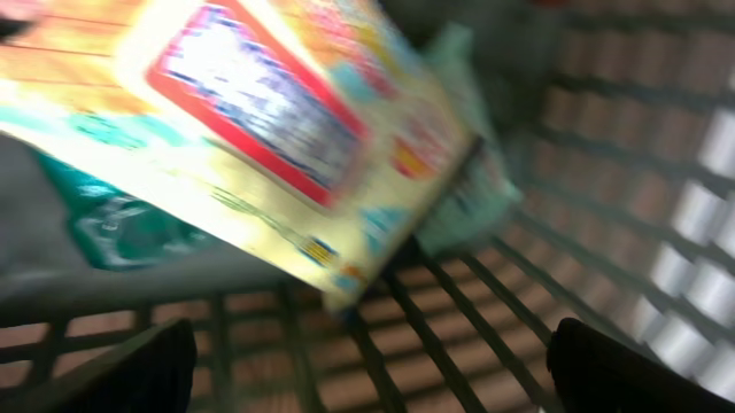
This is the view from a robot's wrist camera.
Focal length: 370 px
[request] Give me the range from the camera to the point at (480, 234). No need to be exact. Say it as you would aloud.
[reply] Two hundred fifty-five millimetres
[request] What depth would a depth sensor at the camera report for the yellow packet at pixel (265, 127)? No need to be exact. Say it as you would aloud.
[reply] One hundred thirty-three millimetres
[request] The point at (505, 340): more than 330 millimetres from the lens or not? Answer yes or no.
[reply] No
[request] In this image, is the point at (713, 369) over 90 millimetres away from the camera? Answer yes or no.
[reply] Yes
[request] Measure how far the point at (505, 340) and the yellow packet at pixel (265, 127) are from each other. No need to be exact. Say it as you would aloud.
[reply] One hundred sixty-four millimetres
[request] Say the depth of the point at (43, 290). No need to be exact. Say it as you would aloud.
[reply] One hundred eighty-three millimetres
